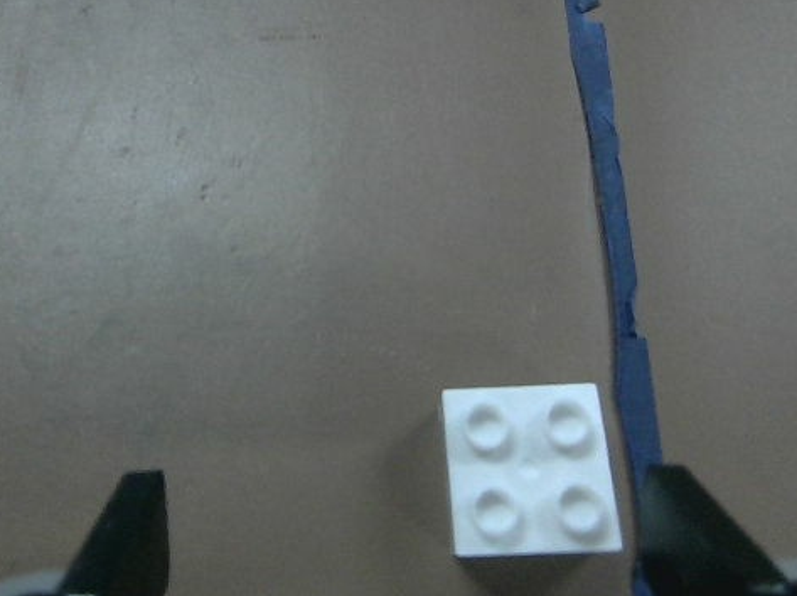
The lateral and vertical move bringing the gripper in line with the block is 1.0 inches right and 0.4 inches up.
